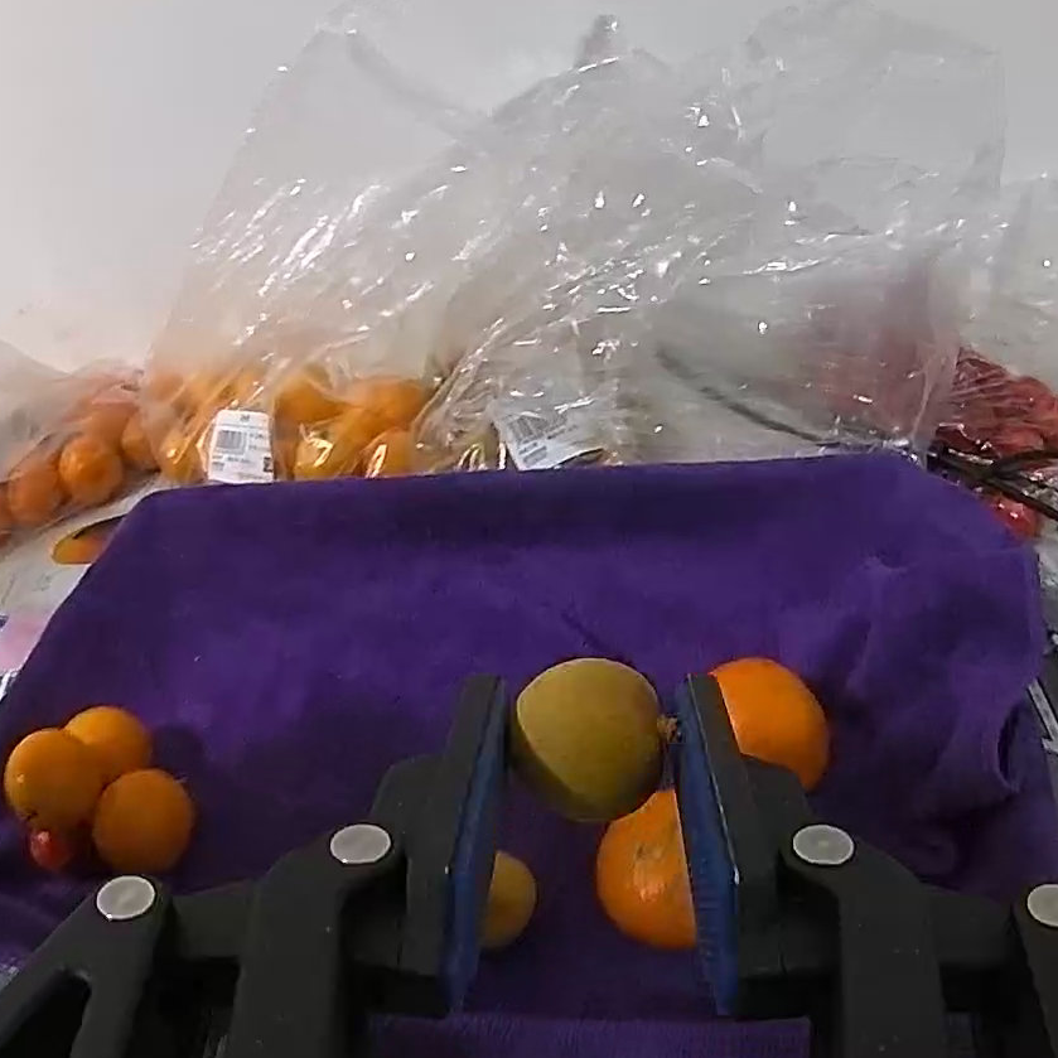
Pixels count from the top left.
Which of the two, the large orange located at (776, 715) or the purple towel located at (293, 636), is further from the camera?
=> The purple towel.
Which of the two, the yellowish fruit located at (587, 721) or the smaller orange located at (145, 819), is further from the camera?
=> The smaller orange.
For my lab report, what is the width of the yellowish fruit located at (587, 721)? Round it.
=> 2 centimeters.
